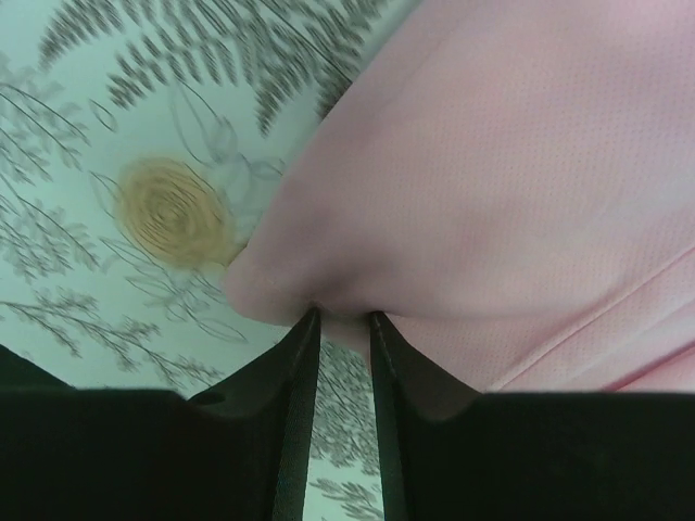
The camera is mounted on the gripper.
Measured from the camera, the surface at <100, 237> sits behind the surface at <527, 88> by 1.1 inches.
Of the two, the surface at <278, 60> and the surface at <32, 252>, the one nearest the camera is the surface at <278, 60>.
The camera is separated from the surface at <178, 238> by 5.8 inches.
The camera sees the surface at <628, 176> at a depth of 5.2 inches.
The camera is separated from the surface at <72, 24> by 4.6 inches.
